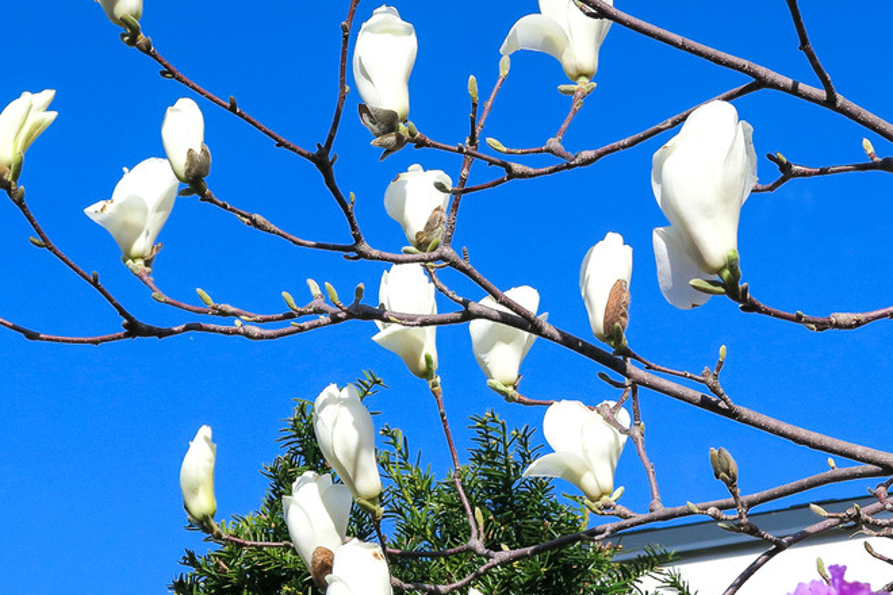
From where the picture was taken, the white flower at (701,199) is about 83.2 cm away.
